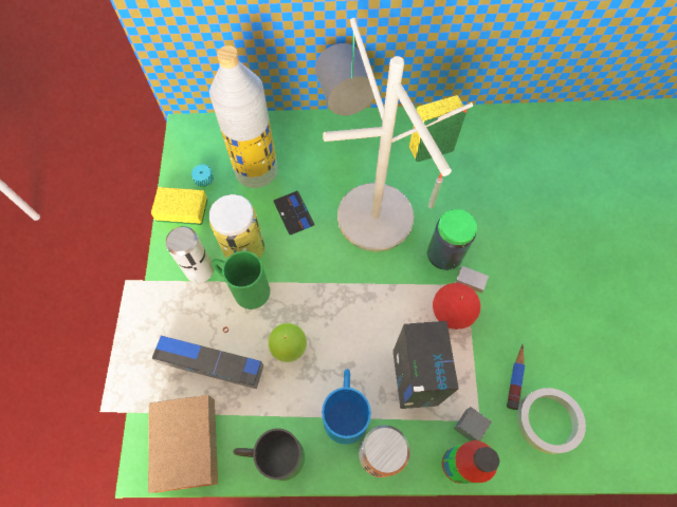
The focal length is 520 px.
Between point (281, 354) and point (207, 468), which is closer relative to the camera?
point (207, 468)

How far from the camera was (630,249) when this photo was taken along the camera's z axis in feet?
3.22

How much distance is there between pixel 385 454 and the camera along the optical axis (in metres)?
0.71

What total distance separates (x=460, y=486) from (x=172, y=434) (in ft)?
1.48

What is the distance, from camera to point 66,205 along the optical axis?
2.04 meters

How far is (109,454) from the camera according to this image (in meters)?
1.66

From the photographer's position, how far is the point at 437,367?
2.377 feet

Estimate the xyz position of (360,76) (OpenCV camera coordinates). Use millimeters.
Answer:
(36, -298, 876)

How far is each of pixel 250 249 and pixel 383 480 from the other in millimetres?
436

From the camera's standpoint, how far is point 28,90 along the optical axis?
7.516 feet

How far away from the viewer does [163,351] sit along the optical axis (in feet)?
2.82

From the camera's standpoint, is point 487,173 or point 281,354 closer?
point 281,354

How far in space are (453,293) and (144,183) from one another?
5.272ft

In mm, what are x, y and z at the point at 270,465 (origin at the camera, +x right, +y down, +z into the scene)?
(-109, 336, 817)

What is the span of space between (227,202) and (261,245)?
0.12 meters

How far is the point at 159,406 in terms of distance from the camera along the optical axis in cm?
80.9
